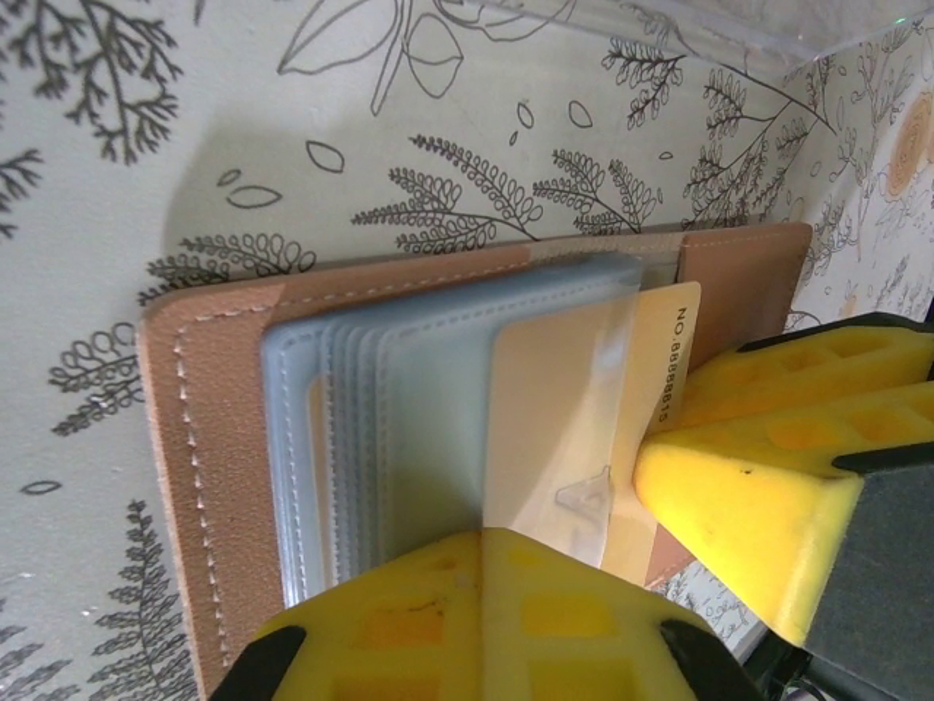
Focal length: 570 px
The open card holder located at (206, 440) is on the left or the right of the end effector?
left
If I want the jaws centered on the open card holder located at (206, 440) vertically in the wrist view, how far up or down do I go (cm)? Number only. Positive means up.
+3.3
